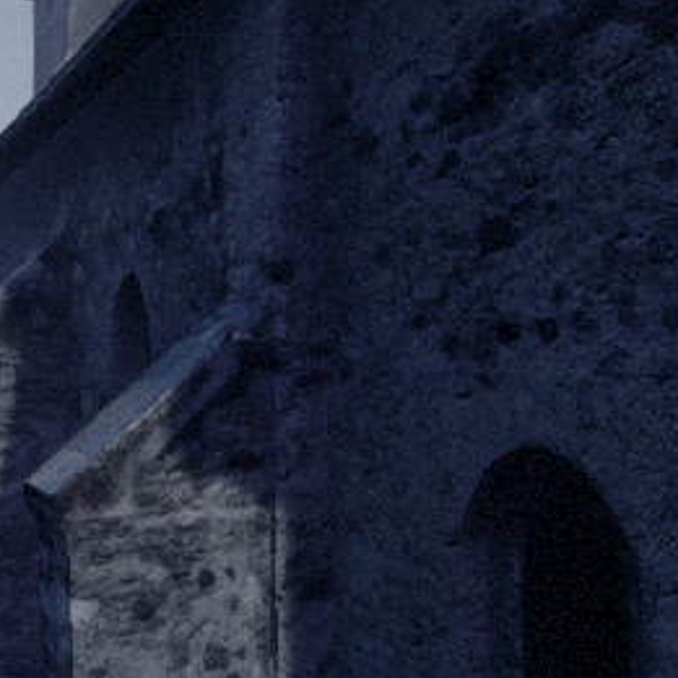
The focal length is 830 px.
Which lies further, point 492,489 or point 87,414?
point 87,414

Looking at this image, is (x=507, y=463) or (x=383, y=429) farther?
(x=383, y=429)

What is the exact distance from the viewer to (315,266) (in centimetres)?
495

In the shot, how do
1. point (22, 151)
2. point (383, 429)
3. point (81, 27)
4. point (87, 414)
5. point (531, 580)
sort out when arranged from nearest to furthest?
point (531, 580), point (383, 429), point (87, 414), point (22, 151), point (81, 27)

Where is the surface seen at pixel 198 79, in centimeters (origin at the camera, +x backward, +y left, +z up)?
(-567, 99, 179)

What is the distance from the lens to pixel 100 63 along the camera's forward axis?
661 centimetres

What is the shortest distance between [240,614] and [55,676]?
106cm

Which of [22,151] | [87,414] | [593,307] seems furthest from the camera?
[22,151]

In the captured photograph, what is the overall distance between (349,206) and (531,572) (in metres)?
2.18

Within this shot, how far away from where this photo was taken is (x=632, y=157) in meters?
3.29

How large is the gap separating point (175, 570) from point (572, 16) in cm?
329

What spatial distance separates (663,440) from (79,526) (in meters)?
2.75

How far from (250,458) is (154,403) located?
671 mm

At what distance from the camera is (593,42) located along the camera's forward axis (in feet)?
11.3

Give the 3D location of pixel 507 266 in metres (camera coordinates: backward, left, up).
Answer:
(-3.80, -0.72, 0.32)

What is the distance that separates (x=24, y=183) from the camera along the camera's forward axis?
984 cm

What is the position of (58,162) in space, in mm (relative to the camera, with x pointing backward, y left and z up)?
(-8584, 3015, 1884)

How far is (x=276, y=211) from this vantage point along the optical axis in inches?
190

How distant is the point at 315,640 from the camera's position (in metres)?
4.85

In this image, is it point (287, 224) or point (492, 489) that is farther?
point (287, 224)

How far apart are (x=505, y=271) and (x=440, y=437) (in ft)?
2.92

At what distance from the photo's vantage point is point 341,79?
16.0 feet

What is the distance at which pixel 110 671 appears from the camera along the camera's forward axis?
4204 mm
